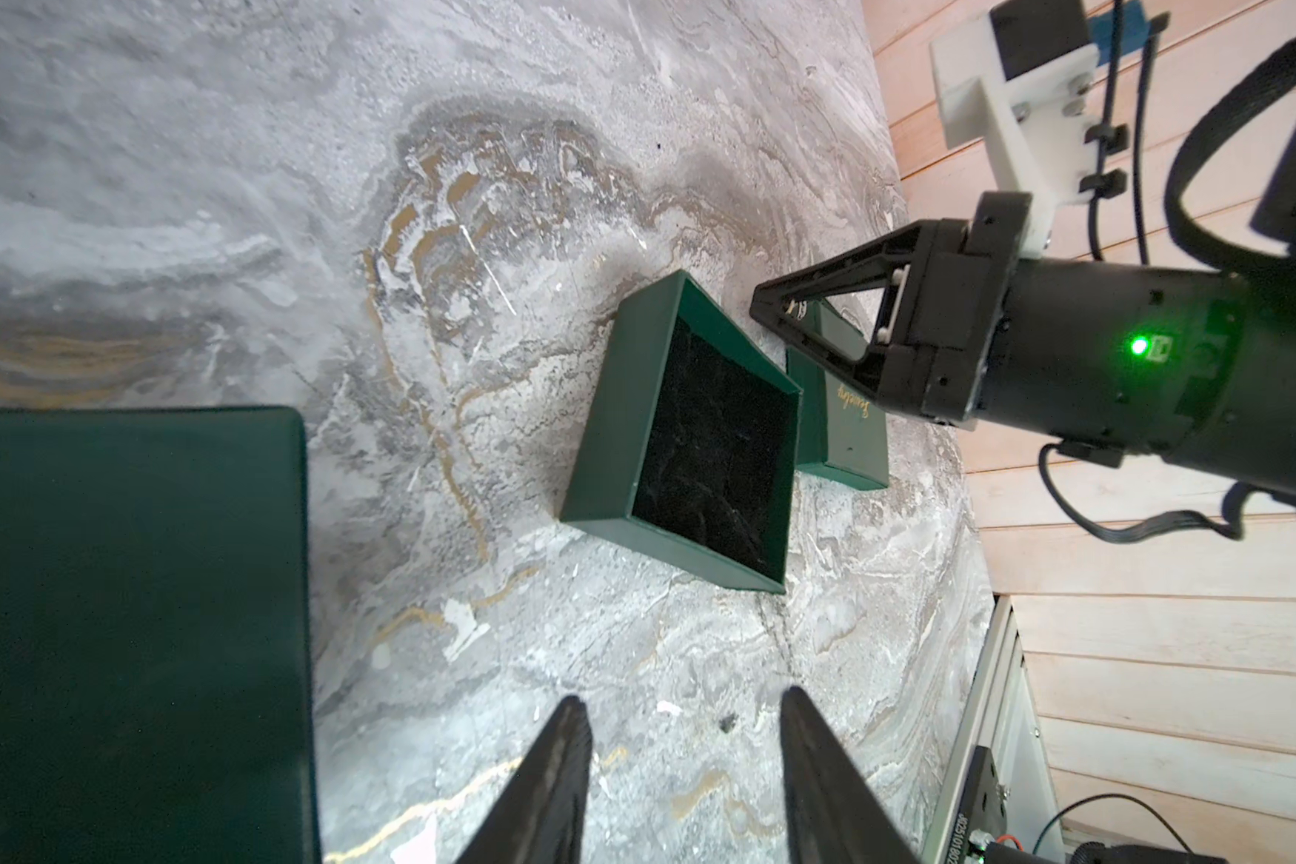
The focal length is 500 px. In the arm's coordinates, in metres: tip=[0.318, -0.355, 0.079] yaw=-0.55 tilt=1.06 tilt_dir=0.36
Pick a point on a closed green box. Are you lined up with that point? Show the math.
Closed green box: pixel (142, 628)
Where the gripper would land if lowered straight down: (516, 675)
Error right in the image ≈ -0.075 m
Error up in the image ≈ 0.016 m
Image right, in the arm's axes = (cos(yaw), sin(yaw)) = (cos(-0.55), sin(-0.55)) = (0.853, -0.523)
Image up, in the arm's axes = (-sin(yaw), cos(yaw)) = (0.523, 0.853)
Move = error right * image right + error up * image up = -0.075 * (0.853, -0.523) + 0.016 * (0.523, 0.853) = (-0.056, 0.053) m
Target = tip + move = (0.318, -0.355) + (-0.056, 0.053) = (0.262, -0.302) m
Distance to move = sqrt((-0.056)^2 + 0.053^2) = 0.077 m
Lined up (within 0.02 m)? 0.077 >= 0.02, so no
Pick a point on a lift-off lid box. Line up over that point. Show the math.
Lift-off lid box: pixel (710, 444)
Where the gripper would land if lowered straight down: (516, 675)
Error right in the image ≈ 0.061 m
Error up in the image ≈ 0.069 m
Image right, in the arm's axes = (cos(yaw), sin(yaw)) = (cos(-0.55), sin(-0.55)) = (0.853, -0.523)
Image up, in the arm's axes = (-sin(yaw), cos(yaw)) = (0.523, 0.853)
Move = error right * image right + error up * image up = 0.061 * (0.853, -0.523) + 0.069 * (0.523, 0.853) = (0.088, 0.027) m
Target = tip + move = (0.318, -0.355) + (0.088, 0.027) = (0.406, -0.328) m
Distance to move = sqrt(0.088^2 + 0.027^2) = 0.092 m
Lined up already (within 0.02 m)? 0.092 >= 0.02, so no
